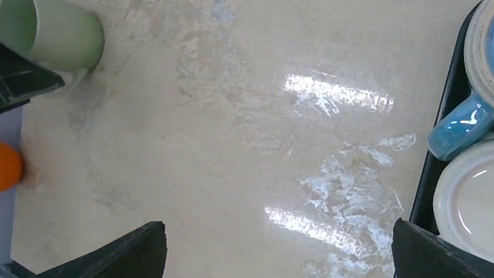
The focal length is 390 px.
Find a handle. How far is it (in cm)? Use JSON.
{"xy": [471, 120], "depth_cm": 22.8}
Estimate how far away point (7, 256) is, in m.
0.670
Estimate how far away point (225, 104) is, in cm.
42.3
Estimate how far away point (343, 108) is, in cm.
36.2
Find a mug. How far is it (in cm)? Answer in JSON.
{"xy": [52, 31], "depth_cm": 43.7}
